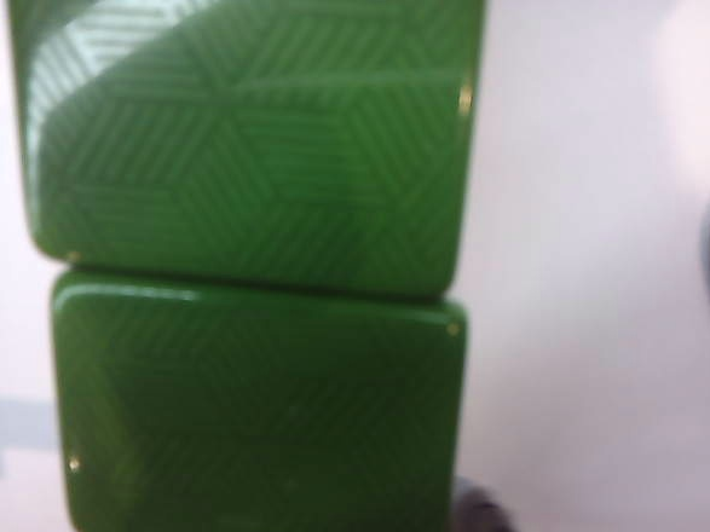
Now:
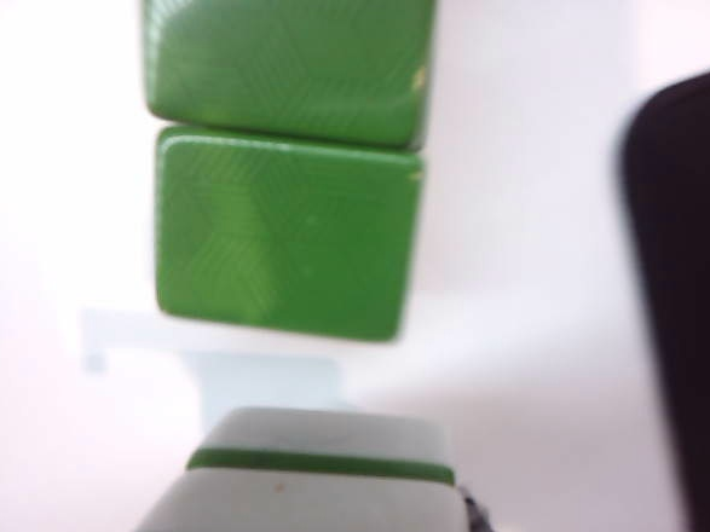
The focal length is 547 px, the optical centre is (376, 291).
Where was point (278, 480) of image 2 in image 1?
out of view
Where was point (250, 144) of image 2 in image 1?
[193, 301]
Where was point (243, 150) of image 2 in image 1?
[182, 310]
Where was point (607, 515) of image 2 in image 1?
out of view
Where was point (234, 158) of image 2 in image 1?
[168, 323]
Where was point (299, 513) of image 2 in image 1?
out of view
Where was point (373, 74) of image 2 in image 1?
[384, 192]
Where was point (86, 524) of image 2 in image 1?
out of view
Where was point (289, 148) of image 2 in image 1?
[255, 304]
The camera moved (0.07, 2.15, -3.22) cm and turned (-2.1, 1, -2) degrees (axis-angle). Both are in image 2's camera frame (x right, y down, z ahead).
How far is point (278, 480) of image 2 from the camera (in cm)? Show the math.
Match in image 1: out of view, so can't triangulate
Depth by eye ≈ 8.2 cm
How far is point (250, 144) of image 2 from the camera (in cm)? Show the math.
Match in image 1: (193, 301)
Lens distortion: small
Without the rotation = (193, 301) rotated by (2.1, -1, 2) degrees = (182, 274)
Parallax in y = 274 - 144 = 130 px
Pixels from centre = 274 - 291 = -17 px
Depth = (focal length * move down - pixels from centre * move ahead) / parallax = (547 * 2.15 - (-17) * (-3.22)) / 130 = (1176.05 - 54.74) / 130 = 1121.31 / 130 = 8.6 cm
